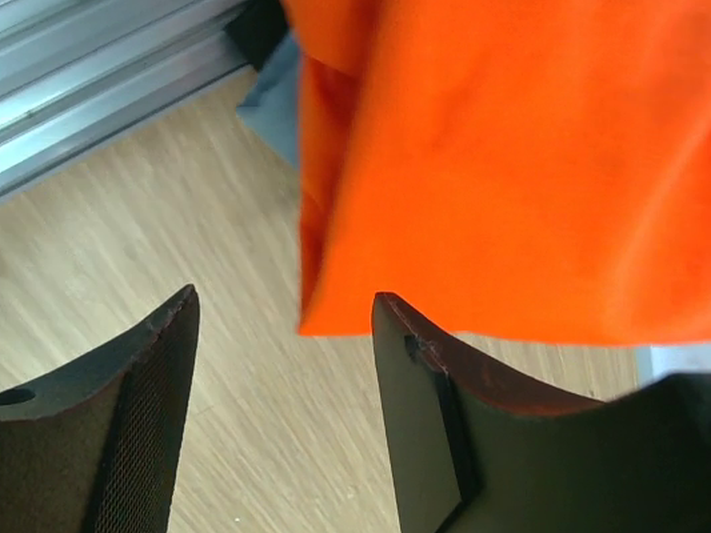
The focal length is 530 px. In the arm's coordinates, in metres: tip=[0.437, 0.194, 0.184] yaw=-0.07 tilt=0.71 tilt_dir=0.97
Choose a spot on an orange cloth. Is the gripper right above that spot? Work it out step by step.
Orange cloth: at (515, 77)
Spot straight below the gripper: (172, 194)
Offset right in the picture ~ 0.101 m
Offset up in the picture ~ 0.063 m
Picture right, in the arm's axes = (cos(yaw), sin(yaw)) = (cos(-0.07), sin(-0.07)) = (0.998, -0.070)
Picture up, in the arm's axes = (-sin(yaw), cos(yaw)) = (0.070, 0.998)
Move = offset right * picture right + offset up * picture up = 0.101 * (0.998, -0.070) + 0.063 * (0.070, 0.998) = (0.105, 0.056) m
Goal = tip + move = (0.437, 0.194) + (0.105, 0.056) = (0.542, 0.250) m
Distance to move = sqrt(0.105**2 + 0.056**2) = 0.119 m
Lined up (within 0.02 m)? 0.119 >= 0.02, so no
